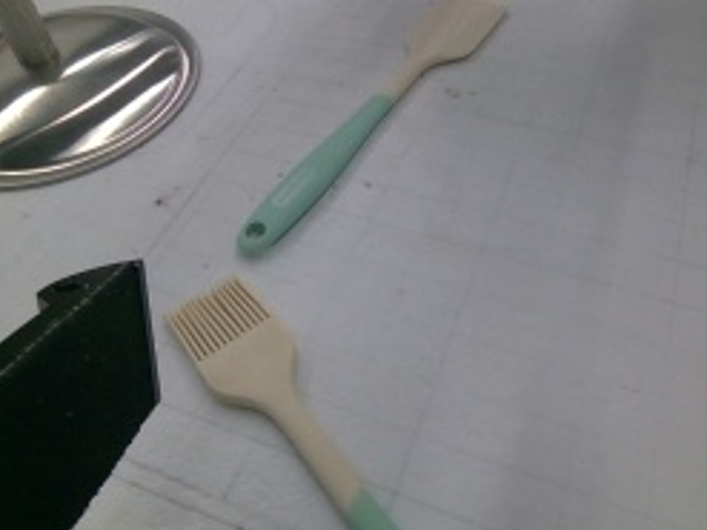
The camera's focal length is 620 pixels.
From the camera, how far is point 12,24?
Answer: Its depth is about 29.0 cm.
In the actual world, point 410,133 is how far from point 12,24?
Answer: 18.9 cm
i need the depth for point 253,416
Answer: The camera is 20.4 cm from point 253,416.
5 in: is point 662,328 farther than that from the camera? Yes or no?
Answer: yes
